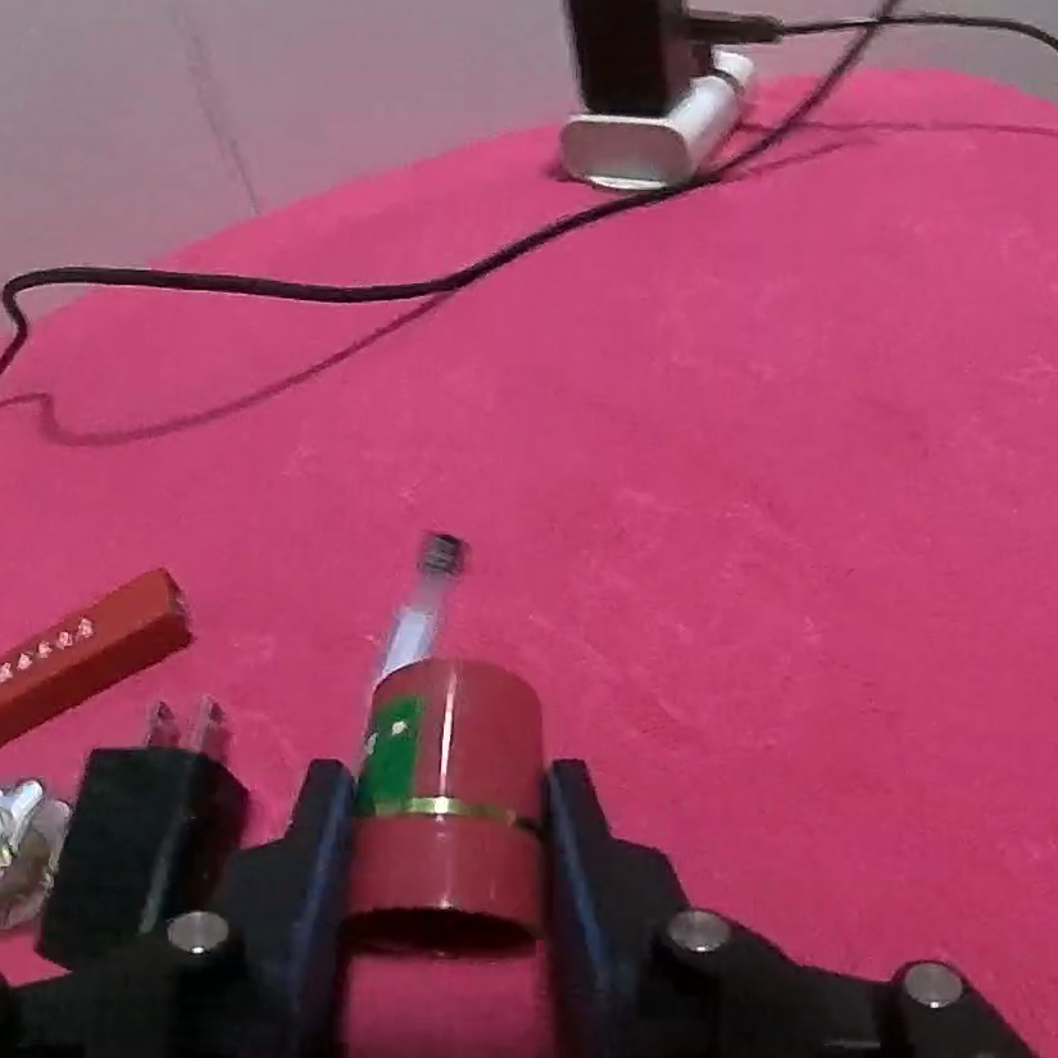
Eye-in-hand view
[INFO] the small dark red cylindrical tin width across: 1 in
